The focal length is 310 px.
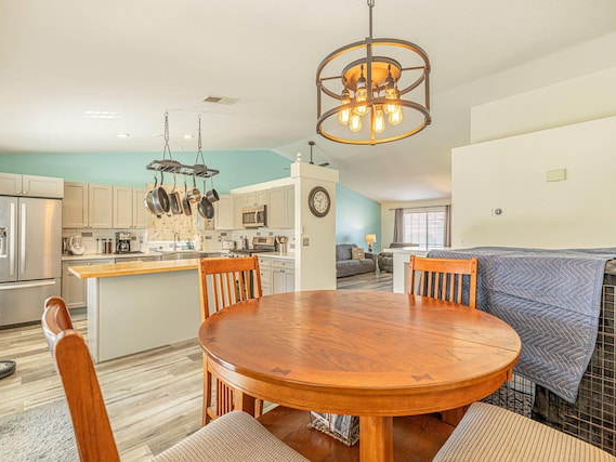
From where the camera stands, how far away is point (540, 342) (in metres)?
1.35

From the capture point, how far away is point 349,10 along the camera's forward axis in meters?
2.07

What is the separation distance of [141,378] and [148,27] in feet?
8.64

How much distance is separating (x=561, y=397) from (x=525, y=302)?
1.32 feet

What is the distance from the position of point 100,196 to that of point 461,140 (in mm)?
6239

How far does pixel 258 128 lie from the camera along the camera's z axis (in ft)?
15.8

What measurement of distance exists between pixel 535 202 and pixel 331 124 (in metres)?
3.19

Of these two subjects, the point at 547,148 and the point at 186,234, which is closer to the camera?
the point at 547,148

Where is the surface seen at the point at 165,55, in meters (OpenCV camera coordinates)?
(-1.10, -1.36, 2.43)

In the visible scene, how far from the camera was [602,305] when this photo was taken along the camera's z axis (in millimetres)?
1216

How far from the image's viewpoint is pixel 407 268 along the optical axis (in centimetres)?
406

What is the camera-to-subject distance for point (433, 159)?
664cm

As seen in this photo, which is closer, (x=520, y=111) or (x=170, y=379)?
(x=170, y=379)

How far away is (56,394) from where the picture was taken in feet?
7.79

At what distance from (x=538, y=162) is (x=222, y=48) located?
131 inches

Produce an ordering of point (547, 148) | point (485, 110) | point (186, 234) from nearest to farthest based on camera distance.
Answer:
point (547, 148), point (485, 110), point (186, 234)

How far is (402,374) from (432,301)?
0.95m

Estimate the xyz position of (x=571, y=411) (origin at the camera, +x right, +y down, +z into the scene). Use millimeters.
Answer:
(1129, 776, 1297)

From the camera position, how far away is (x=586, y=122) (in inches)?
116

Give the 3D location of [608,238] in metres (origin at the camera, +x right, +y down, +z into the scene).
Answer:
(2.82, 0.07, 2.82)

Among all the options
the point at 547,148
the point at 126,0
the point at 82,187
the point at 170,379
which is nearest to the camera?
the point at 126,0

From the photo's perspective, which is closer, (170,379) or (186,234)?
(170,379)

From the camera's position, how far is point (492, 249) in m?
2.21
